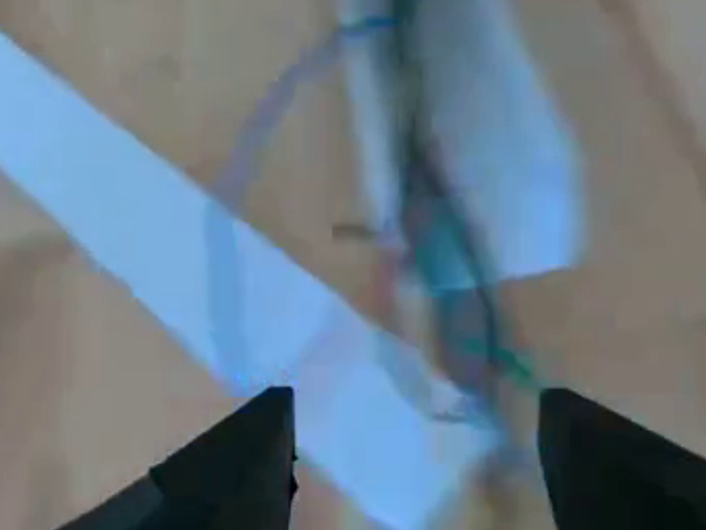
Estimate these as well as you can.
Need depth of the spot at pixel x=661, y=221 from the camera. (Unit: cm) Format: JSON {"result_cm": 27.0}
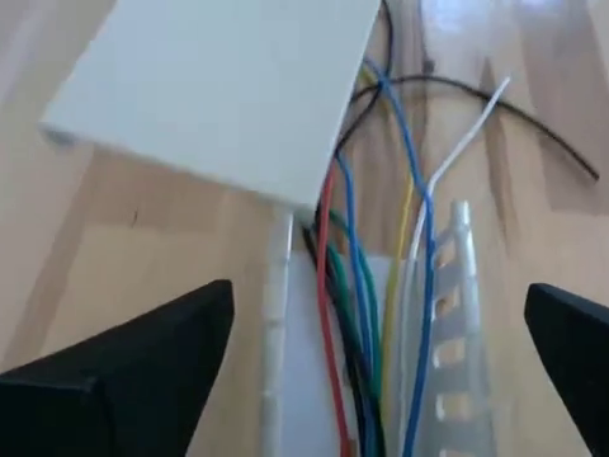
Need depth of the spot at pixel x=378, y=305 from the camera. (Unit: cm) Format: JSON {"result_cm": 14.6}
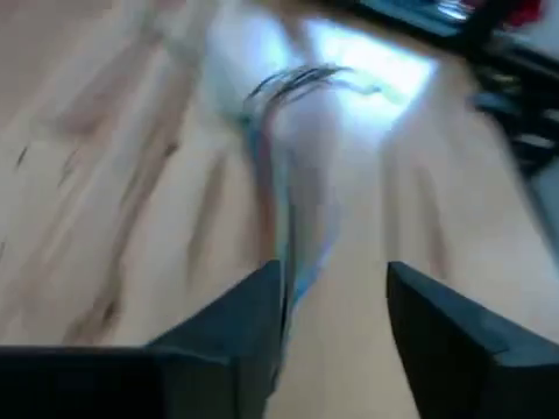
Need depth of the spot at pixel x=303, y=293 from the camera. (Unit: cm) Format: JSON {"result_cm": 19.4}
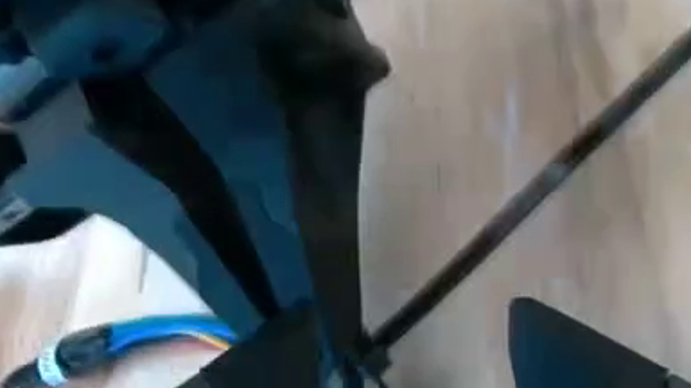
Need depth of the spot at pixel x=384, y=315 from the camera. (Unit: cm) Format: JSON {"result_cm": 14.2}
